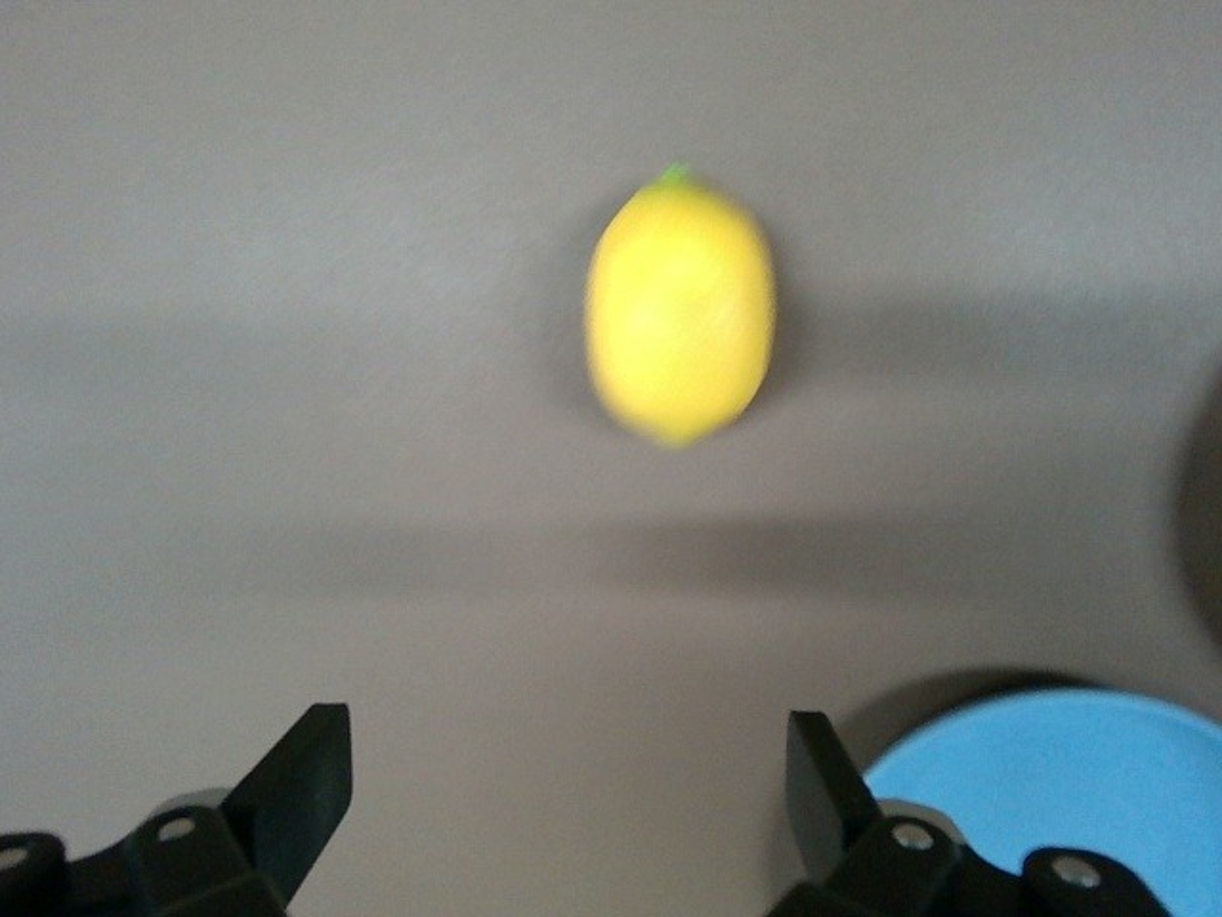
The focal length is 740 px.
1. I'm curious how long the lemon at 680,295 is. Report lengths in centimetres.
That's around 10.1 cm.
2. With the gripper opened to 3.8 cm, will the lemon at 680,295 fit between the fingers? (Y/N)
N
3. Depth-wise, the lemon at 680,295 or the blue plate at 1104,772: which comes first?
The lemon sits closer.
